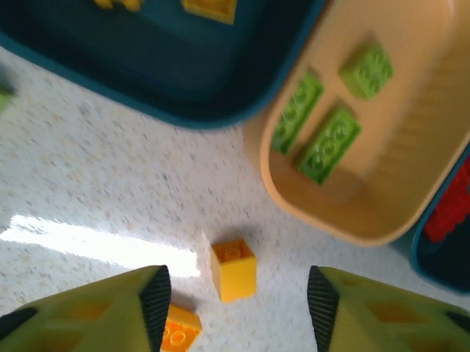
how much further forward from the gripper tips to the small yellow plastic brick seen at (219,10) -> Around 14 centimeters forward.
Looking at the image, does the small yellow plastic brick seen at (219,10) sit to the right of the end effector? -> no
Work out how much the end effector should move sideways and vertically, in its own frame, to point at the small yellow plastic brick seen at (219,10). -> It's 1 centimeter left and 8 centimeters up.
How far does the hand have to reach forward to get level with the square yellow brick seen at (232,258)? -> 11 centimeters or so.
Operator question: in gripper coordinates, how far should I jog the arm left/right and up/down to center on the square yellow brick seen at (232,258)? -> It's 1 centimeter left and 10 centimeters down.
